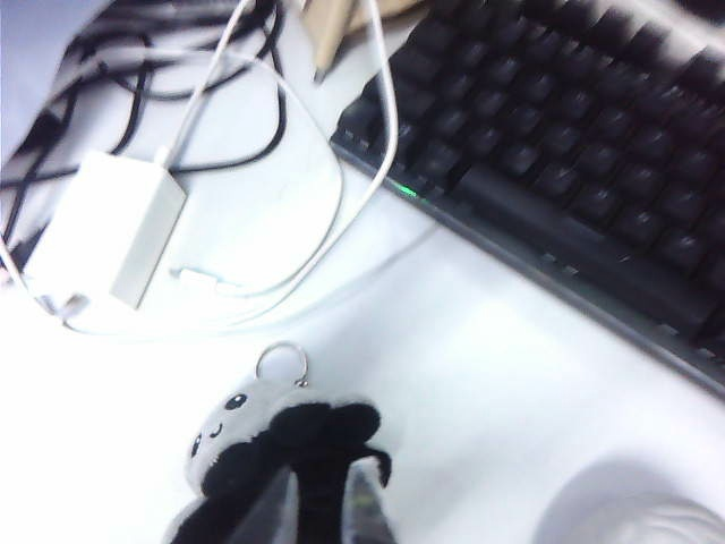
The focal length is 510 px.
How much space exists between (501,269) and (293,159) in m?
0.128

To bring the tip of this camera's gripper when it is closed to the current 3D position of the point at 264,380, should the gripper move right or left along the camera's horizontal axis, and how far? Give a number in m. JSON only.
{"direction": "left", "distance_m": 0.040}

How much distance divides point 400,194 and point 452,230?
0.033m

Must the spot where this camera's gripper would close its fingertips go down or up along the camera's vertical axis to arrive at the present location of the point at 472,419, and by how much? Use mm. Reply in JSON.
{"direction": "down", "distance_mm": 29}

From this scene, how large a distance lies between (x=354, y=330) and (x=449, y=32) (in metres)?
0.159

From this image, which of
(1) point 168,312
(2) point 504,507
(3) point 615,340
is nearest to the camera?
(2) point 504,507

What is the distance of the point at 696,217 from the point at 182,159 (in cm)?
25.6

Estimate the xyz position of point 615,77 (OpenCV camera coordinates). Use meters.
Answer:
(0.115, -0.090, 0.241)

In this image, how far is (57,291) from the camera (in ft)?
0.861

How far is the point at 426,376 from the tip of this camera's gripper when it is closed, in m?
0.145

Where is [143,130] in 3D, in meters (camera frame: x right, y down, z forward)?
(-0.131, -0.081, 0.300)

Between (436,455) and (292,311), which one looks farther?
(292,311)

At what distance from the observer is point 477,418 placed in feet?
0.748

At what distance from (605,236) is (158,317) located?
0.211 meters

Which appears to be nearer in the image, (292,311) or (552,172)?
(552,172)

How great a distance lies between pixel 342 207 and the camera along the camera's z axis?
27.3cm

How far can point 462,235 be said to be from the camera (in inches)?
10.20

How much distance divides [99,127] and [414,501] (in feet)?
0.874

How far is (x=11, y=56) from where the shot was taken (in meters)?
0.255

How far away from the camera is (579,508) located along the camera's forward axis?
8.34 inches

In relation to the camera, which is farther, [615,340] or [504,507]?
[615,340]

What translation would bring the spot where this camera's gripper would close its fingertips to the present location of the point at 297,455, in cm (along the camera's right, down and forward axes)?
(-1.5, 2.4, 7.5)

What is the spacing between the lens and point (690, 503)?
0.180m

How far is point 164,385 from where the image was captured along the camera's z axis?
24.3 cm

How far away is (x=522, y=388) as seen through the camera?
9.12 inches

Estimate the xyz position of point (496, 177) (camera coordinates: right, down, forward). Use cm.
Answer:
(5.8, -4.2, 23.3)

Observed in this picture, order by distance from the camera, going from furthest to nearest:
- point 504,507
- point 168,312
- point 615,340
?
point 168,312 > point 615,340 > point 504,507
